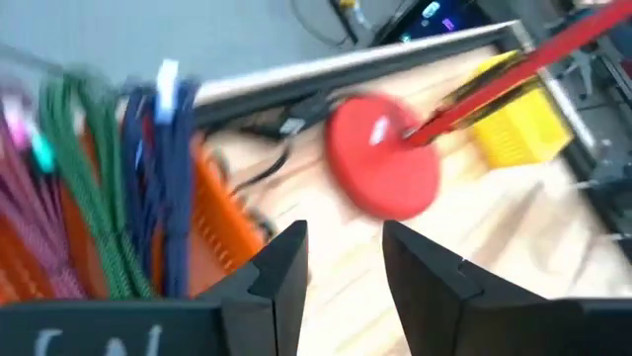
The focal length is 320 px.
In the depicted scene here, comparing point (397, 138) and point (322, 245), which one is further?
point (397, 138)

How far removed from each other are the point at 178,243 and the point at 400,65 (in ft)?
1.178

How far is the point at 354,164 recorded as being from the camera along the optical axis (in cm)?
30.2

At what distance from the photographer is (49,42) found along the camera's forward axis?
1.018 metres

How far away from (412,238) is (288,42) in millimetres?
1591

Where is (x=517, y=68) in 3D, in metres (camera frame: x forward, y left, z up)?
(0.236, -0.148, 0.084)

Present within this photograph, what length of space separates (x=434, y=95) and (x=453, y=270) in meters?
0.423

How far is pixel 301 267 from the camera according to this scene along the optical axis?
85 mm

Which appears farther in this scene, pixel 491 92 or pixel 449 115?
pixel 449 115

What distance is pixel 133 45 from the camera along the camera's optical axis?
1148 mm

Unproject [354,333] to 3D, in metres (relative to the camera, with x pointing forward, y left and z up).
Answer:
(0.270, -0.030, -0.129)

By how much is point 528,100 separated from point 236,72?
1119 mm

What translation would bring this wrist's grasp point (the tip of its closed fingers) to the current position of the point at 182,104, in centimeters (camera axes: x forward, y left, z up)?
(5.9, 8.2, 6.0)

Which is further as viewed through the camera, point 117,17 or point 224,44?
point 224,44

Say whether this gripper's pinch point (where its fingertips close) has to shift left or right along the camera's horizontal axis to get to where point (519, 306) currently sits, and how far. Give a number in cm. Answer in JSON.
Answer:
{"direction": "right", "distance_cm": 1.9}

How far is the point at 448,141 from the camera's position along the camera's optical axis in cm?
42.7

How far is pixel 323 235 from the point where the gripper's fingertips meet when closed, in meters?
0.181

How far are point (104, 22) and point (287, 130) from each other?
122.6 centimetres

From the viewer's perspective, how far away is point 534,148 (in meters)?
0.404

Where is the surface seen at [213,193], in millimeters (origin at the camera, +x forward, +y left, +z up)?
(192, 63, -7)

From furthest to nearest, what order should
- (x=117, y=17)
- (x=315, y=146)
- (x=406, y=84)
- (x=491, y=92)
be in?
(x=117, y=17)
(x=406, y=84)
(x=315, y=146)
(x=491, y=92)

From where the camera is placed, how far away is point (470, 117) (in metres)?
0.274

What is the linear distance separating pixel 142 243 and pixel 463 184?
0.372 metres

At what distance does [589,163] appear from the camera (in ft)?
1.916

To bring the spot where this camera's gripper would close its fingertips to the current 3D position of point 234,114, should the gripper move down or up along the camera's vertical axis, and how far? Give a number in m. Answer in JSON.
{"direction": "up", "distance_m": 0.076}

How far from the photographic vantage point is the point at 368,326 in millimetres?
279

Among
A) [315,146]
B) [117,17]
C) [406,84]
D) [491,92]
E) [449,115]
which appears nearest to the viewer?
[491,92]
